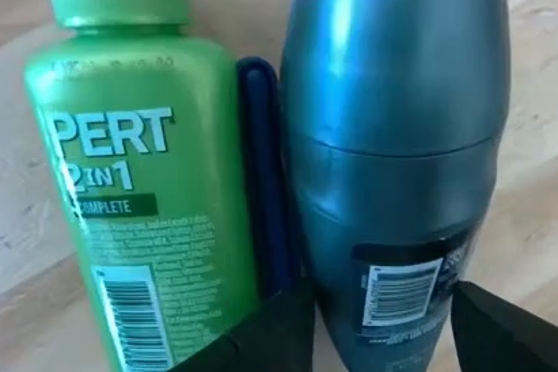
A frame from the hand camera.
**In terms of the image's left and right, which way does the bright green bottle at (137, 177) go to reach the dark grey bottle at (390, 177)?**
right

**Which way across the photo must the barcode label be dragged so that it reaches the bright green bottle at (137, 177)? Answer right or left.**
left

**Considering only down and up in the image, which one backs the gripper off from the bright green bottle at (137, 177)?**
down

